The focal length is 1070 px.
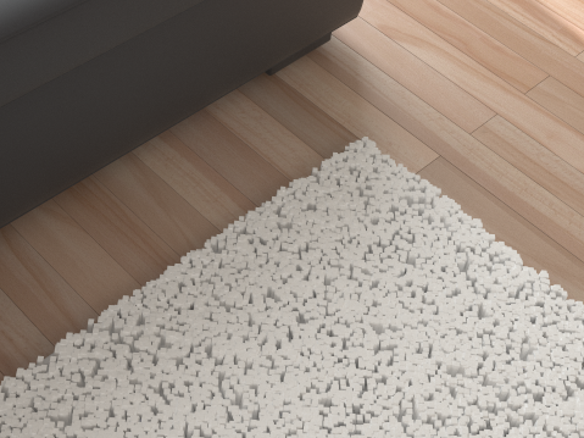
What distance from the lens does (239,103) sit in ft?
6.67

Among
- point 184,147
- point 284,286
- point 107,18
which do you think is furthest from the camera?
point 184,147

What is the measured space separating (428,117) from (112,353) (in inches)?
30.8

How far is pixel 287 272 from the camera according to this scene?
174 centimetres

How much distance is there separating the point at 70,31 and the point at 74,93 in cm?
16

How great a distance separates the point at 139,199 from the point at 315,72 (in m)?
0.47

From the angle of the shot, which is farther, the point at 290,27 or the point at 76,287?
the point at 290,27

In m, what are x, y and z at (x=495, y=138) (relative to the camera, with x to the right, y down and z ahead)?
(0.39, -0.15, 2.02)

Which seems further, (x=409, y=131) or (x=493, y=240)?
(x=409, y=131)

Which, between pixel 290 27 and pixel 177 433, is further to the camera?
pixel 290 27

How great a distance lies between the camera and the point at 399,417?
162cm

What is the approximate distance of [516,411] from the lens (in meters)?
1.63

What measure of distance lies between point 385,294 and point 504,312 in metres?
0.19

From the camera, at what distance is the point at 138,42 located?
168 centimetres

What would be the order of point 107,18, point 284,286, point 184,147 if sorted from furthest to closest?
point 184,147, point 284,286, point 107,18

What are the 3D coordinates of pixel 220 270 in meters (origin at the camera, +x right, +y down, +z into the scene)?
(-0.12, 0.08, 1.74)

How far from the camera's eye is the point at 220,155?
1.94m

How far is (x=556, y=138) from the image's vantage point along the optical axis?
203 cm

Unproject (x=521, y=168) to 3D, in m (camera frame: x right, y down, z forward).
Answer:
(0.42, -0.09, 1.98)

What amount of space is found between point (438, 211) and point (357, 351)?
0.33 metres

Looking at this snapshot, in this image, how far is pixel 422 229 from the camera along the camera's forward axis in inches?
71.7

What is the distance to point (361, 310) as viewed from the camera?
1710 millimetres

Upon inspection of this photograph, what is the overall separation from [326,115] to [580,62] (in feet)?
1.84
